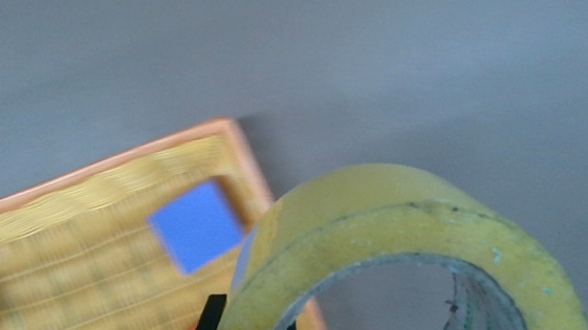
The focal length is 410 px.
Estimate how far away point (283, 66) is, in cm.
40.3
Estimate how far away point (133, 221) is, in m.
0.403
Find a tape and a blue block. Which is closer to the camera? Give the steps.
Tape: pixel (376, 209), depth: about 10.5 cm
Blue block: pixel (196, 223), depth: about 34.5 cm
Compare the depths: 10.5 < 34.5
Closer to the camera: tape
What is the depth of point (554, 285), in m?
0.109
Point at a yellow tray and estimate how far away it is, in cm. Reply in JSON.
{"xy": [72, 240], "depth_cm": 40.0}
